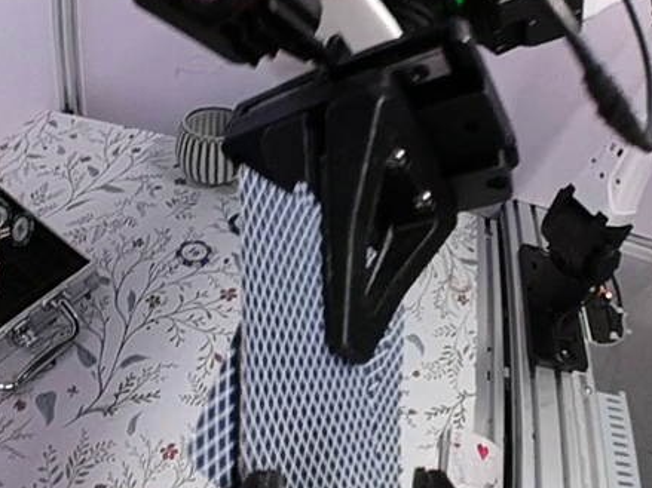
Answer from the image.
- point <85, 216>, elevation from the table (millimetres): 0
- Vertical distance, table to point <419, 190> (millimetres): 283
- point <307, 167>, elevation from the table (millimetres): 289
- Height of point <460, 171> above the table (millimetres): 285
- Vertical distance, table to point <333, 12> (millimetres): 329
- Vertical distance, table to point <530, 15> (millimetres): 332
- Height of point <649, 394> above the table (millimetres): 0
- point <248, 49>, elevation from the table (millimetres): 320
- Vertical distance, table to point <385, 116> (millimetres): 308
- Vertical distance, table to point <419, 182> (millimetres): 286
